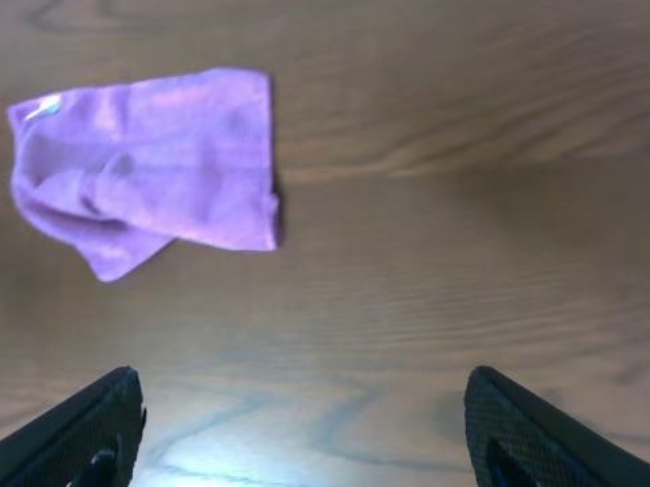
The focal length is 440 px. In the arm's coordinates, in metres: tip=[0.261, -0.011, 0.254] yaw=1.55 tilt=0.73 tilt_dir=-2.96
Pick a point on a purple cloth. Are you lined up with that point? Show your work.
Purple cloth: at (144, 167)
Spot straight below the gripper: (358, 380)
Gap right in the picture: about -0.180 m
Gap up in the picture: about 0.178 m
Picture right, in the arm's axes = (cos(yaw), sin(yaw)) = (cos(1.55), sin(1.55)) = (0.021, 1.000)
Picture up, in the arm's axes = (-sin(yaw), cos(yaw)) = (-1.000, 0.021)
Move = gap right * picture right + gap up * picture up = -0.180 * (0.021, 1.000) + 0.178 * (-1.000, 0.021) = (-0.182, -0.176) m
Target = tip + move = (0.261, -0.011) + (-0.182, -0.176) = (0.079, -0.187) m
Length of the move = sqrt((-0.182)^2 + (-0.176)^2) = 0.253 m
Lined up (within 0.02 m)? 0.253 >= 0.02, so no
